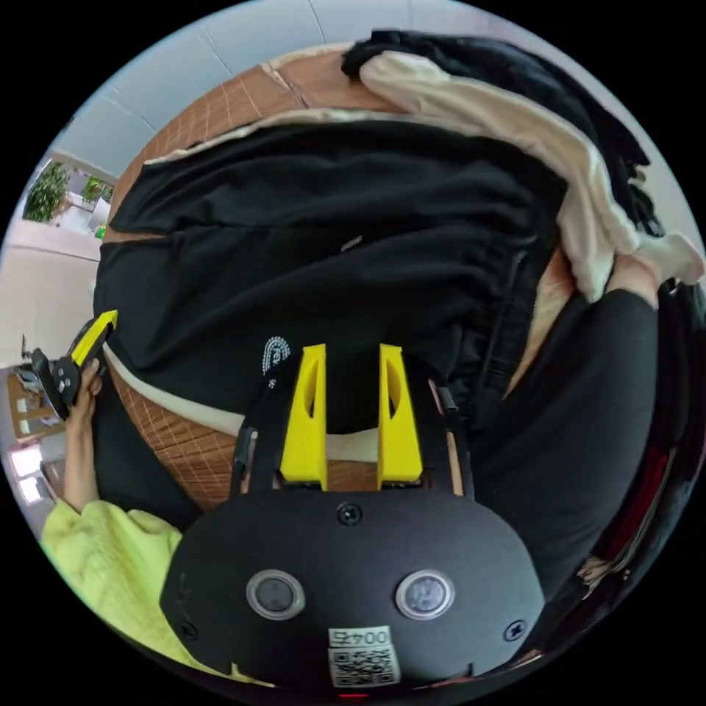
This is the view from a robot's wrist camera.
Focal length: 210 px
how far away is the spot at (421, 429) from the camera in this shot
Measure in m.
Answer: 0.073m
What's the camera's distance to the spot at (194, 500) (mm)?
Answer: 280mm
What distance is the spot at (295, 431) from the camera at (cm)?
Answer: 7.2cm
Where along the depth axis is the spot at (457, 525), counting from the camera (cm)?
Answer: 4.0cm
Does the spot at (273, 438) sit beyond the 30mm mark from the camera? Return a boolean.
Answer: true
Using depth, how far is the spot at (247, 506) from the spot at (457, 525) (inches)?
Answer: 2.2in
